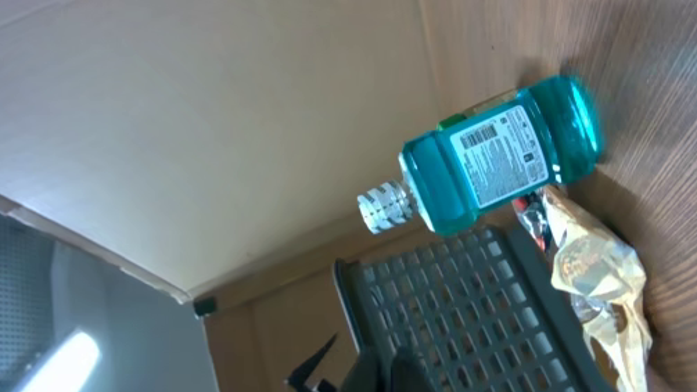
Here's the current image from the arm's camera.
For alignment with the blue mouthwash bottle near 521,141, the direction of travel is right.
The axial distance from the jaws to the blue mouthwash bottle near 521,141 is twenty-three centimetres.
